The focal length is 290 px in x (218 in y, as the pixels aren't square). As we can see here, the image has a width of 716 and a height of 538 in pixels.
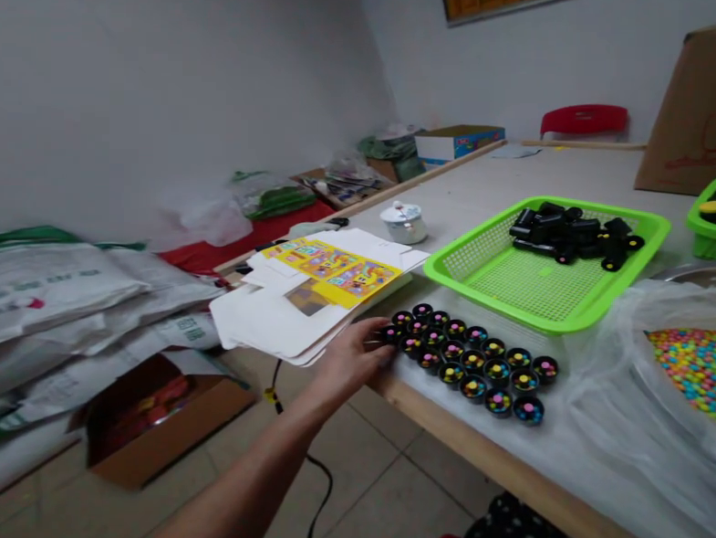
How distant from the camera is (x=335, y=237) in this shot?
660 mm

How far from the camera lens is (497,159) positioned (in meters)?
0.92

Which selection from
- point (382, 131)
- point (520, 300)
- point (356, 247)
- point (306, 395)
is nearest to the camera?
point (306, 395)

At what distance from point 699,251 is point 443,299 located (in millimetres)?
440

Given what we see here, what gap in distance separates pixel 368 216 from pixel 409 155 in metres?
1.32

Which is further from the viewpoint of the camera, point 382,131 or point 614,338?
point 382,131

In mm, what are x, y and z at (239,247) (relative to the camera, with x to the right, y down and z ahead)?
(-558, -149, 1783)

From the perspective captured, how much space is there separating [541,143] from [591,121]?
0.55 m

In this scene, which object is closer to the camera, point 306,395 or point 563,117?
point 306,395

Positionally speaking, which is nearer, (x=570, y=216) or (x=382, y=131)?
(x=570, y=216)

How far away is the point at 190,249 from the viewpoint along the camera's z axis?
5.616ft

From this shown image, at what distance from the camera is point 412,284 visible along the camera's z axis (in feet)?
1.74

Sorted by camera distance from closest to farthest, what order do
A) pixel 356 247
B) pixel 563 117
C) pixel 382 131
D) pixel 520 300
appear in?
pixel 520 300
pixel 356 247
pixel 563 117
pixel 382 131

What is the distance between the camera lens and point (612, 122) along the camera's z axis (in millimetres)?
1097

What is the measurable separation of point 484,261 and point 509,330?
0.581 ft

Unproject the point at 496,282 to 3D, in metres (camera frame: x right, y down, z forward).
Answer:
(0.226, 0.033, 0.455)

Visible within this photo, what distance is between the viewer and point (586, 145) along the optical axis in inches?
34.03

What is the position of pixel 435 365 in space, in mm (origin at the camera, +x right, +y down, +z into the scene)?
(94, 161, 363)

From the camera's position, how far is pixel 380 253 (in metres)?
0.53

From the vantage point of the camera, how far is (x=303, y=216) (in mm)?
1732

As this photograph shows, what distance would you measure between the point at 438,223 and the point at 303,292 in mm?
376

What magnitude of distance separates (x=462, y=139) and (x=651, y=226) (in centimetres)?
142.2

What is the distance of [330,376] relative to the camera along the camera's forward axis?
0.34 metres
